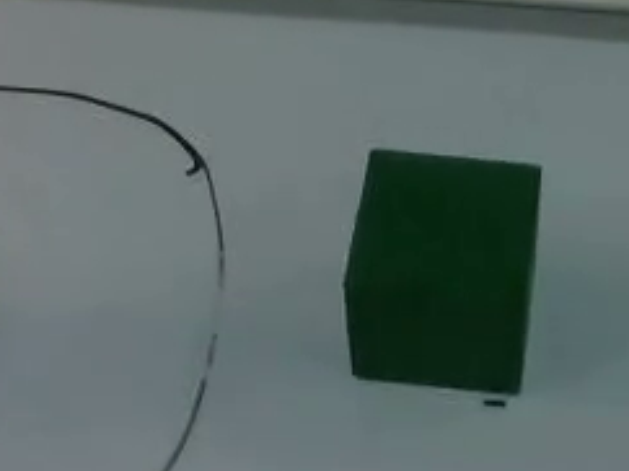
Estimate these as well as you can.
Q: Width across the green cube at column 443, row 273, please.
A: roughly 0.049 m
